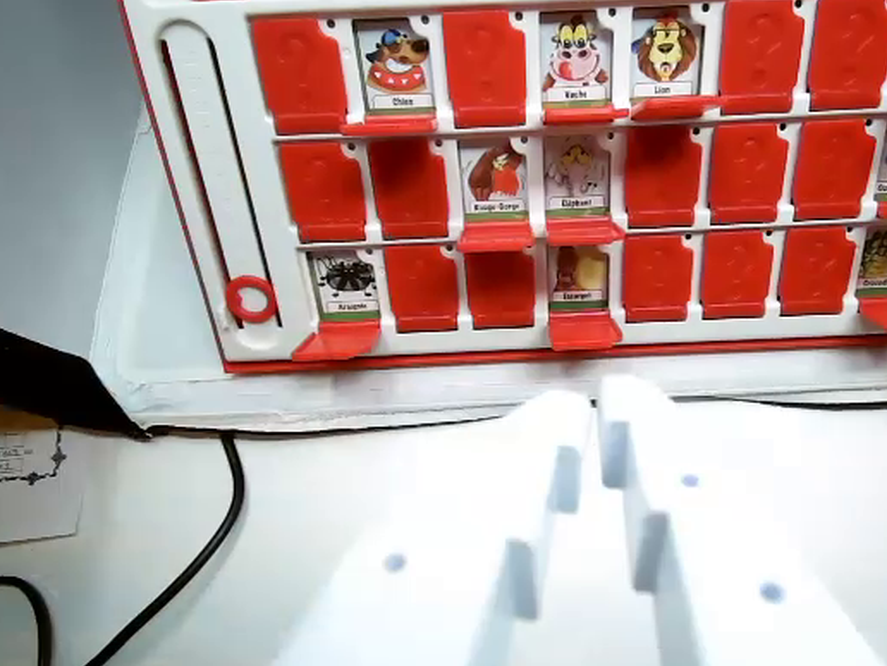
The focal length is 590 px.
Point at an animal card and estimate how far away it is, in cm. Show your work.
Pixel: (394, 55)
Opposite edges: (361, 69), (428, 63)
Size in pixels = sqrt((428 - 361)^2 + (69 - 63)^2) = 67 px
Actual size ≈ 2.4 cm
Depth = focal length * actual size / size in pixels = 590 * 2.4 / 67 = 21.1 cm
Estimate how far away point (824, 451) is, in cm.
25.8
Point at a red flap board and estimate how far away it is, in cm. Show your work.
Pixel: (485, 47)
Opposite edges: (448, 69), (525, 66)
Size in pixels = sqrt((525 - 448)^2 + (69 - 66)^2) = 77 px
Actual size ≈ 2.7 cm
Depth = focal length * actual size / size in pixels = 590 * 2.7 / 77 = 20.7 cm
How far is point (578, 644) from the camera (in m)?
0.23
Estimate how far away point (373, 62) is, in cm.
21.3
